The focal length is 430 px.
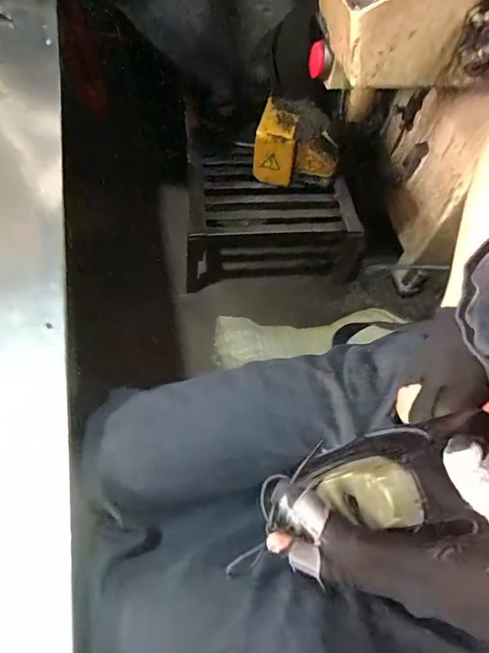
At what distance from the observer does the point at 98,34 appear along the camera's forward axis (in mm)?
870

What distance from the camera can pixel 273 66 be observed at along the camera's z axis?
1168 mm

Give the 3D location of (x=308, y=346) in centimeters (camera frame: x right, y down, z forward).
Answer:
(9.1, 3.2, 64.8)

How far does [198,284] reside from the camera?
1.295 meters

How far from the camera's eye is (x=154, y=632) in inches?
12.45

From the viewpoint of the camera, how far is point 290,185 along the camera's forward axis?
119.6cm

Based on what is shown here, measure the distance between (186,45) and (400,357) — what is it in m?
0.884

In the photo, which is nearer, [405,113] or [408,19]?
[408,19]

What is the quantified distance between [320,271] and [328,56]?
2.001 ft

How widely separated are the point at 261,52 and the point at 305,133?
8.96 inches

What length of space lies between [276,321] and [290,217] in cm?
35.3

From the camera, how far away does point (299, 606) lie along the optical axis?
0.346 metres

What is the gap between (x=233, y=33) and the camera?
992 millimetres

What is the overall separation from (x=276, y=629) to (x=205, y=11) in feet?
3.427

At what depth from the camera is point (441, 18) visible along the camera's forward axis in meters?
0.714

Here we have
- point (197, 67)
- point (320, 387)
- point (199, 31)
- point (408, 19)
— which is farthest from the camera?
point (197, 67)

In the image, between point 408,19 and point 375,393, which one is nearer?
point 375,393

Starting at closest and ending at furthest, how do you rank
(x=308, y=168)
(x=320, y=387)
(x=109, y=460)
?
1. (x=109, y=460)
2. (x=320, y=387)
3. (x=308, y=168)

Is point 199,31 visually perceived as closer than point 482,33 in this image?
No

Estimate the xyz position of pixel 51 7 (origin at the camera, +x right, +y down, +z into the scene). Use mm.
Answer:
(-355, -580, 753)

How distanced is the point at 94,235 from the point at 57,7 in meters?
0.541

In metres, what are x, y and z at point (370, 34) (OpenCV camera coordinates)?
(0.194, -0.459, 0.699)

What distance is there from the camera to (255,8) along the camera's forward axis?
0.970 metres
